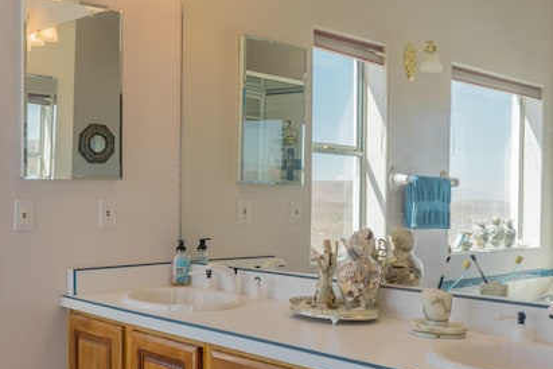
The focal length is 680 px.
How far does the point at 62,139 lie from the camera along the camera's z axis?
2465 millimetres

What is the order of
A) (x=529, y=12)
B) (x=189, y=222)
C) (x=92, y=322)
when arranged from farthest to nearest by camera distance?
1. (x=189, y=222)
2. (x=92, y=322)
3. (x=529, y=12)

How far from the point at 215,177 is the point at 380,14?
3.06 feet

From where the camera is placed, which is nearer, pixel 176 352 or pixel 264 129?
pixel 176 352

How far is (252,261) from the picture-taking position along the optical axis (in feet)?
8.73

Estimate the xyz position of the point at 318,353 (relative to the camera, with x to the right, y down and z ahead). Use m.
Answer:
(0.10, 0.41, 1.64)

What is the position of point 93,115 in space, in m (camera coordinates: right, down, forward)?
(-0.69, -0.26, 2.54)

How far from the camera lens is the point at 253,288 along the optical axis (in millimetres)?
2525

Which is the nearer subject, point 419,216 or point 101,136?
point 419,216

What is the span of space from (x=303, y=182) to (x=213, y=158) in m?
0.45

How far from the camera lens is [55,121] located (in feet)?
8.07

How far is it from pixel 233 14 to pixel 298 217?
2.85 feet

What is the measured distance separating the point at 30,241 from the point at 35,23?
2.55 feet

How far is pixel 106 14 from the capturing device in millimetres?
2583

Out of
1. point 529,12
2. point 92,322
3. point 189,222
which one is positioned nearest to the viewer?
point 529,12

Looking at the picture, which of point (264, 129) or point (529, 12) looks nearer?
point (529, 12)

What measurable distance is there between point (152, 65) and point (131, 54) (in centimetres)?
11

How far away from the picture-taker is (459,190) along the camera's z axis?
83.3 inches

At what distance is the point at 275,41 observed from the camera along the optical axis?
8.65 ft

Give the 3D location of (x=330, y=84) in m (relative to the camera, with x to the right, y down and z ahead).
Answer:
(0.19, -0.36, 2.49)

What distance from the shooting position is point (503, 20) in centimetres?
202

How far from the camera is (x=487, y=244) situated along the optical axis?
202cm

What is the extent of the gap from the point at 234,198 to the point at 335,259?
2.25 feet
